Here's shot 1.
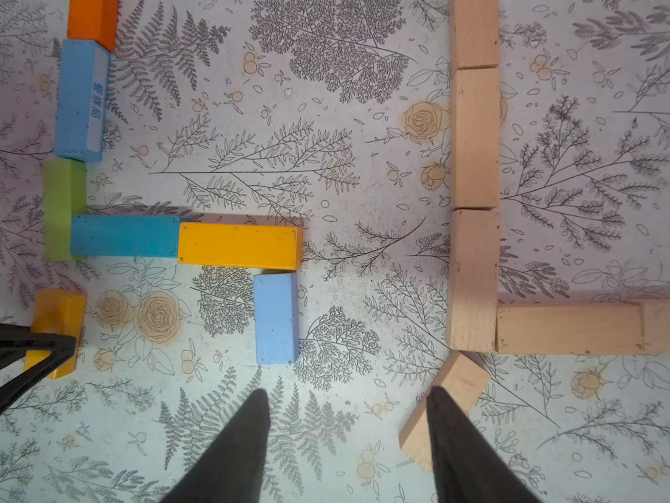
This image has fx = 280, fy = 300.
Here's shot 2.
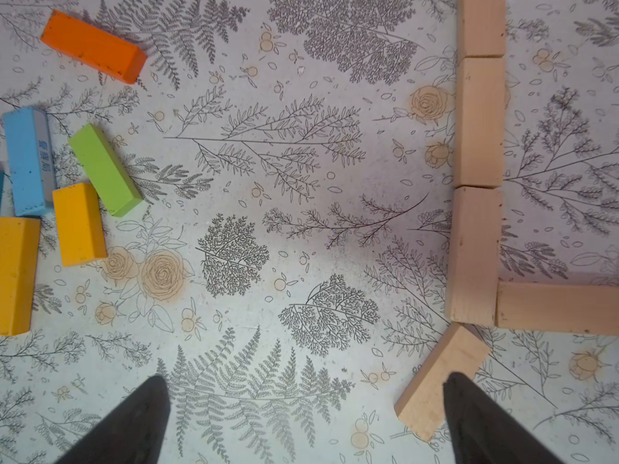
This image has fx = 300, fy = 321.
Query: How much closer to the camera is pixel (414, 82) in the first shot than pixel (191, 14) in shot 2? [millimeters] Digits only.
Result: 51
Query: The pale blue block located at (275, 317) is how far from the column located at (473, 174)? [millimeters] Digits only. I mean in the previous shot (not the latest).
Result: 168
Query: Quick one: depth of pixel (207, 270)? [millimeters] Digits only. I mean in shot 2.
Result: 245
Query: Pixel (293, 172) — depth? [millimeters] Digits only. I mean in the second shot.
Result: 244
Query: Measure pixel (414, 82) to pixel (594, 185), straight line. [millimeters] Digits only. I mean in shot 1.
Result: 146
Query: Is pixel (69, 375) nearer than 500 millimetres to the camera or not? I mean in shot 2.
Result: yep
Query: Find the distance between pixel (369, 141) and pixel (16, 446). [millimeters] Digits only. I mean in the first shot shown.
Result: 373
